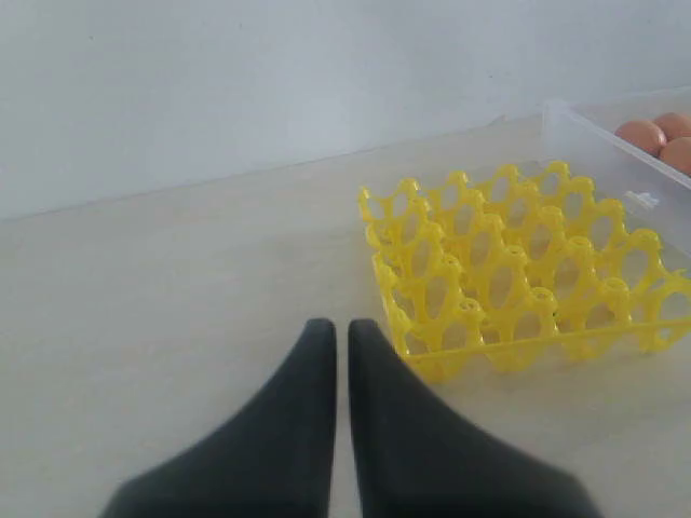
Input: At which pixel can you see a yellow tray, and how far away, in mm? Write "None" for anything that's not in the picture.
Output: (518,269), 360 millimetres
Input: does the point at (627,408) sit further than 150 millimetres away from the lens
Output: Yep
